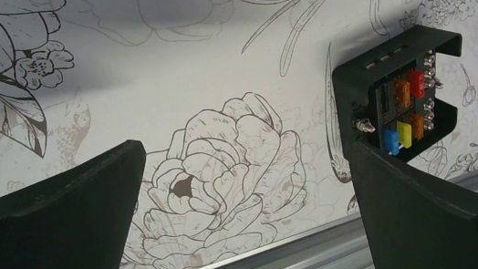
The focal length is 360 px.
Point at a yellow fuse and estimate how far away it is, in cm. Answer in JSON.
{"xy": [404, 129], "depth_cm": 25.2}
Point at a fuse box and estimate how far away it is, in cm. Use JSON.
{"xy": [389, 108], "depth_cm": 24.6}
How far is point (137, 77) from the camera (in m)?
0.181
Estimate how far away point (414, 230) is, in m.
0.092
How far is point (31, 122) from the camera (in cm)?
16.5
